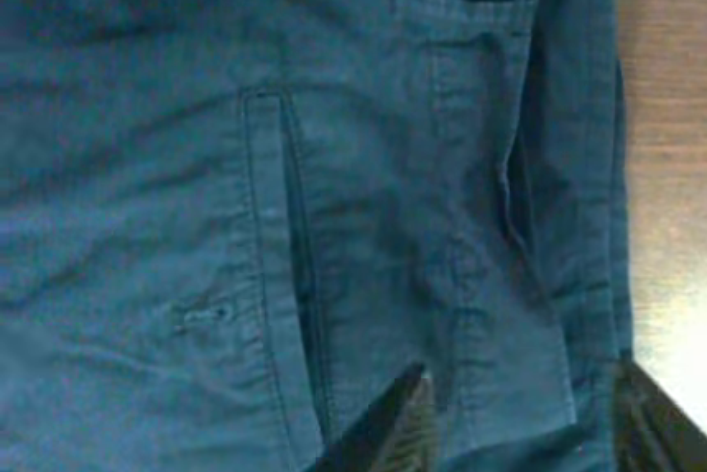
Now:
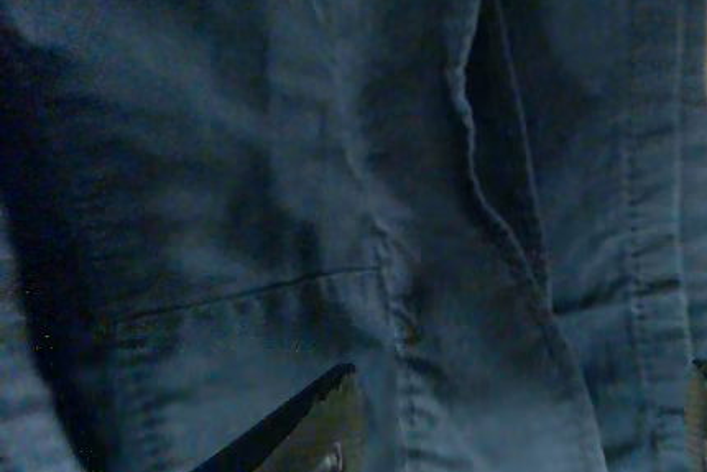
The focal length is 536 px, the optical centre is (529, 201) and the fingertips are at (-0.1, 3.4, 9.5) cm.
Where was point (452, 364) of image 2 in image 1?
[493, 308]
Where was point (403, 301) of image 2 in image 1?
[466, 277]
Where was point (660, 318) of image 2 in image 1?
[597, 304]
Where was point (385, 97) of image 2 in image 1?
[470, 175]
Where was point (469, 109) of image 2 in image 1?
[507, 182]
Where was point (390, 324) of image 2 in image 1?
[457, 290]
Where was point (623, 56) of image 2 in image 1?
[581, 162]
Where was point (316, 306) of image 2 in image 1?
[415, 283]
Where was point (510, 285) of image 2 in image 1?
[524, 273]
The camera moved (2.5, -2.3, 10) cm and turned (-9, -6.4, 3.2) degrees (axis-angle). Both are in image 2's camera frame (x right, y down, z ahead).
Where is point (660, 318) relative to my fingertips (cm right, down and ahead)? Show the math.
Match in image 1: (597, 304)
Lens distortion: small
Without the rotation = (597, 304) rotated by (9, 6.4, -3.2) degrees = (661, 214)
Disparity in y = 214 − 318 = -104 px
Pixels from centre = 214 − 201 = 13 px
Depth = (focal length × move down − pixels from centre × move ahead) ÷ disparity = (536 × (-2.3) − 13 × 10) ÷ (-104) = (-1232.8 − 130) ÷ (-104) = -1362.8 ÷ (-104) = 13.1 cm
Right of the camera = (x − centre x) × depth ÷ focal length = (660 − 529) × 13.1 ÷ 536 = 3.2 cm
Down from the camera = (y − centre y) × depth ÷ focal length = (318 − 201) × 13.1 ÷ 536 = 2.9 cm
Offset = (right, down, depth) − fingertips = (3.2, 2.9, 13.1) − (-0.1, 3.4, 9.5) = (3.3, -0.5, 3.6) cm
Between the fingers? no
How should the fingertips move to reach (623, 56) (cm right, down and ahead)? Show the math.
Match in image 1: (581, 162)
Lens distortion: small, but the parallax is too slight for a reliable depth
Depth by eye ≈ 12.4 cm
Right of the camera = (x − centre x) × depth ÷ focal length = (623 − 529) × 12.4 ÷ 536 = 2.2 cm
Down from the camera = (y − centre y) × depth ÷ focal length = (56 − 201) × 12.4 ÷ 536 = -3.4 cm
Offset = (right, down, depth) − fingertips = (2.2, -3.4, 12.4) − (-0.1, 3.4, 9.5) = (2.3, -6.8, 2.9) cm
Between the fingers? no
